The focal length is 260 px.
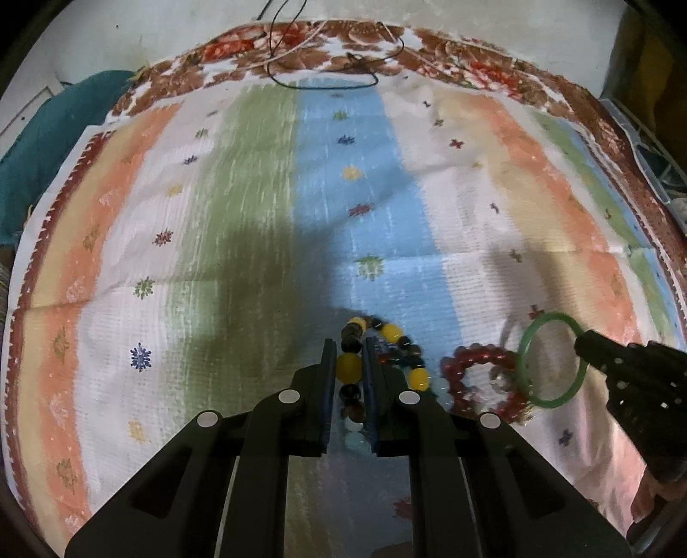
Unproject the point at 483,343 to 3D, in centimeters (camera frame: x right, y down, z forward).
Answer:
(10.0, 4.4, 17.3)

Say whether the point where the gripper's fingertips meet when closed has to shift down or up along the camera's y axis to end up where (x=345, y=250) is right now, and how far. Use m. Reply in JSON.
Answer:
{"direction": "up", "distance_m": 0.060}

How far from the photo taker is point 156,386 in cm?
14.3

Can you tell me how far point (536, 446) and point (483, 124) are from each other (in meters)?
0.438

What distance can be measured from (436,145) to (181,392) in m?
0.356

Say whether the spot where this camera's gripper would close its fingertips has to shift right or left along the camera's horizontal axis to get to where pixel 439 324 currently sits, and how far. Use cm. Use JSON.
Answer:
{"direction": "right", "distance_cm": 6.6}

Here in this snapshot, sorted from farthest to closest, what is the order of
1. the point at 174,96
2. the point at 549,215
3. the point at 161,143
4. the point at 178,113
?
the point at 174,96 > the point at 178,113 > the point at 161,143 > the point at 549,215

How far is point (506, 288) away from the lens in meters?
0.194

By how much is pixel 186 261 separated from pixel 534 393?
301 mm

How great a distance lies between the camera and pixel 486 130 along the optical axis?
32.2 cm

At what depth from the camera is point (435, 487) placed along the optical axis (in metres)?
0.042

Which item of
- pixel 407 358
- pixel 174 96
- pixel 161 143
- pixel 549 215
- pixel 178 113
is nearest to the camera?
pixel 407 358

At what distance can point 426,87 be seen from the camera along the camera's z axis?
0.357m

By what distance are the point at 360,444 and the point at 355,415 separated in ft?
0.162

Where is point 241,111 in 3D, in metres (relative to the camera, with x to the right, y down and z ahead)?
(-0.155, -0.250, 0.302)

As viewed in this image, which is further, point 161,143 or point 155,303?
point 161,143

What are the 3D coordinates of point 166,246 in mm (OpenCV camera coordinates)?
(-164, -34, 197)

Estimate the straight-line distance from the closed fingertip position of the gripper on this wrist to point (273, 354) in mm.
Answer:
61

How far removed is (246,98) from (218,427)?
443 millimetres

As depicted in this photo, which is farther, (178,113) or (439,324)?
(178,113)

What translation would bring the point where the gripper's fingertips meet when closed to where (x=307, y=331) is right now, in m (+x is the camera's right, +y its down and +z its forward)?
(-0.027, -0.002, 0.044)

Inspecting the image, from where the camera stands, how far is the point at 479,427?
0.200ft

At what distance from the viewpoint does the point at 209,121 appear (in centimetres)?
29.1

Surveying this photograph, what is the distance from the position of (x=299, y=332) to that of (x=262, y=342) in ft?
0.088

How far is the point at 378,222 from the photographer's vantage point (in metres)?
0.215

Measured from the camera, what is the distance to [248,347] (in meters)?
0.166

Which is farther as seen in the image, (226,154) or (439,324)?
(226,154)
